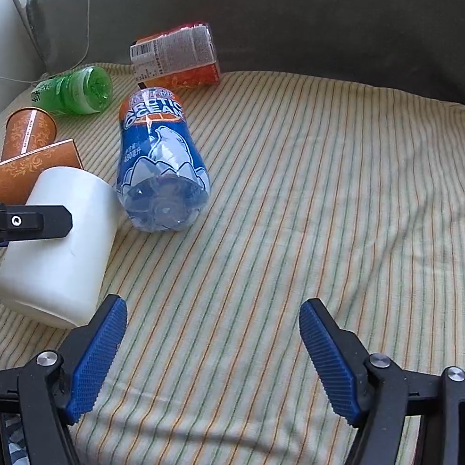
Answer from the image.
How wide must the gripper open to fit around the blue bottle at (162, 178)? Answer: Approx. 5.7 centimetres
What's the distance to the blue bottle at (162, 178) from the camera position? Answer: Approx. 17.6 centimetres
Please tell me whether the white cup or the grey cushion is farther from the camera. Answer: The grey cushion
